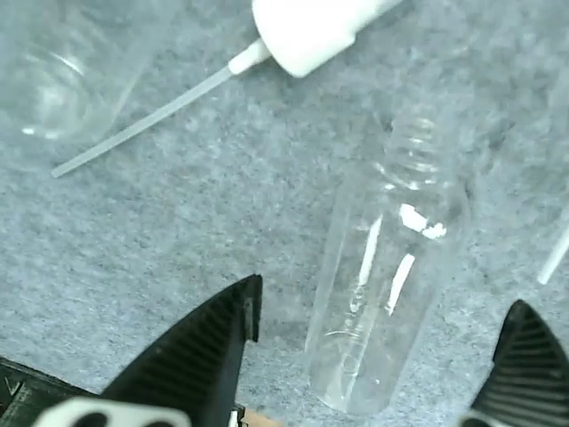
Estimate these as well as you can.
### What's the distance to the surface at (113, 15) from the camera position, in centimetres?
11.8 cm

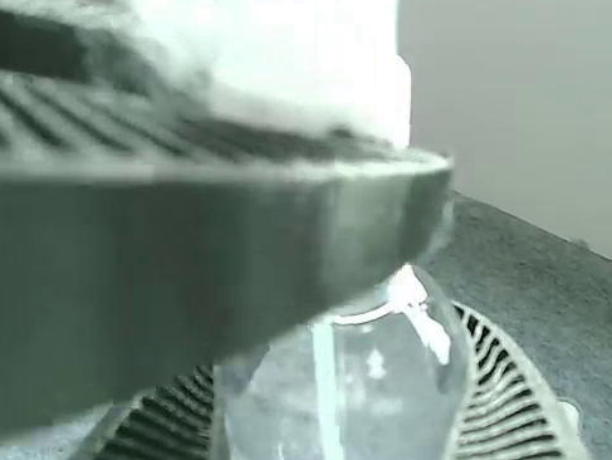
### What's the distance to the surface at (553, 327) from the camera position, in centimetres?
34.9 cm

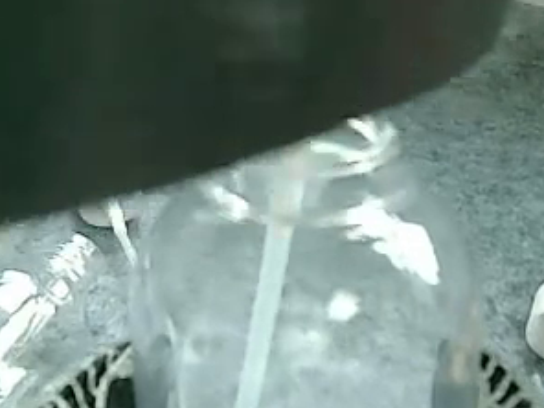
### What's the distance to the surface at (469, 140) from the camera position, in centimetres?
34.5 cm

